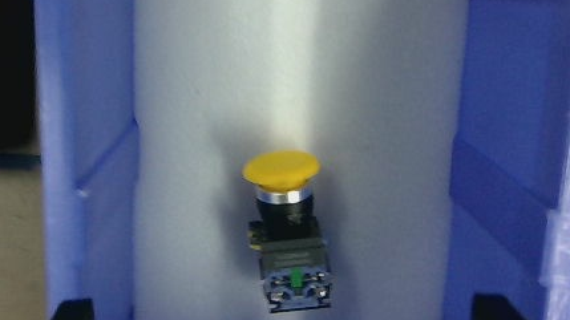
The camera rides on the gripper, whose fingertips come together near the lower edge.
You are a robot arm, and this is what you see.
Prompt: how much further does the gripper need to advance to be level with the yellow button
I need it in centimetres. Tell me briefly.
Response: 17.3 cm more.

